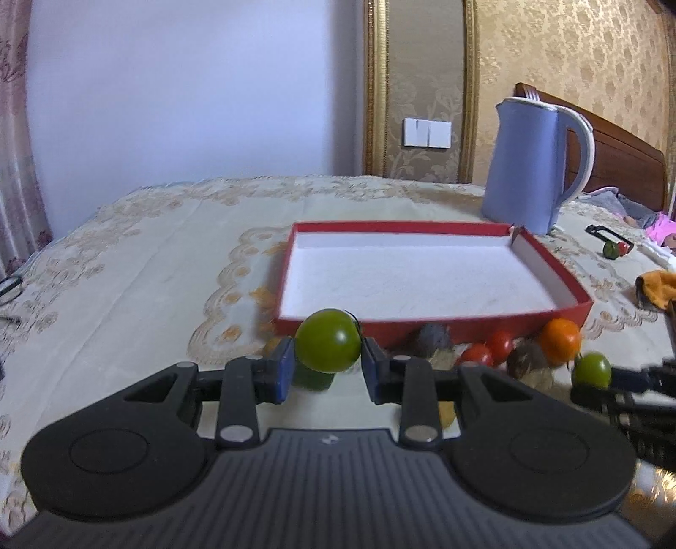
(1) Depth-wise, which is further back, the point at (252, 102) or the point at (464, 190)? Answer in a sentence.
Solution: Comparing how far the point at (252, 102) and the point at (464, 190) are from the camera, the farther is the point at (252, 102).
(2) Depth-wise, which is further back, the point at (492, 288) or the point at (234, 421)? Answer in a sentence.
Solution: Comparing how far the point at (492, 288) and the point at (234, 421) are from the camera, the farther is the point at (492, 288).
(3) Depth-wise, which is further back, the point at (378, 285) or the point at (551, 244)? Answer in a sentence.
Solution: Comparing how far the point at (378, 285) and the point at (551, 244) are from the camera, the farther is the point at (551, 244).
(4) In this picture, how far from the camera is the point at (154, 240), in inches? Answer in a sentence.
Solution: The camera is separated from the point at (154, 240) by 17.0 in.
